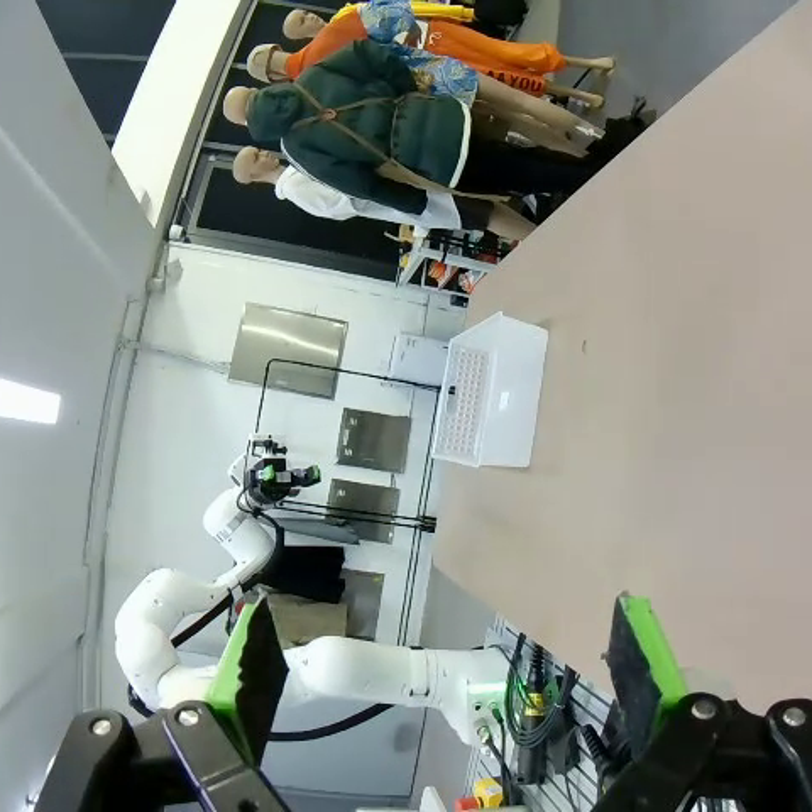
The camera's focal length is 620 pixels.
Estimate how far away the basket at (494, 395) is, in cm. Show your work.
Physical size ≈ 19.8 cm
Edges: (480, 466), (502, 315)
Size in the image = √((502 − 480)² + (466 − 315)²) = 153 px
Distance = focal length × physical size / size in the image = 620 × 19.8 / 153 = 80.2 cm
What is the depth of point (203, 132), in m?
4.034
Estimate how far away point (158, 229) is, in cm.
382.3
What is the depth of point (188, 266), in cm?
412.8
